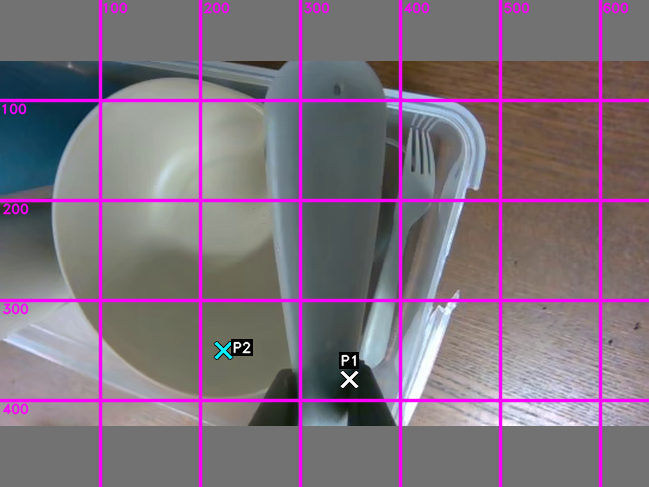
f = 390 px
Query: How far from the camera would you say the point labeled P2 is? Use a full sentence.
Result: The distance between the lens and the point labeled P2 is 23.5 cm.
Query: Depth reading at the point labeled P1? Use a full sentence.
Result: Along the camera's viewing axis, the point labeled P1 is 8.6 cm out.
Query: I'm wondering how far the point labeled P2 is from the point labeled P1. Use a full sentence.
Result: A straight line from the point labeled P1 to the point labeled P2 would be 16.7 cm long.
